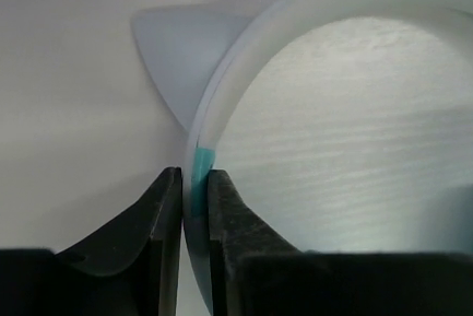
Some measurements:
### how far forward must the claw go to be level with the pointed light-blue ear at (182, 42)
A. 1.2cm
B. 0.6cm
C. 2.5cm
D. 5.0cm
D.

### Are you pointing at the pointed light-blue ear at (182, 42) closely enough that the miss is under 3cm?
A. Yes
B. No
A.

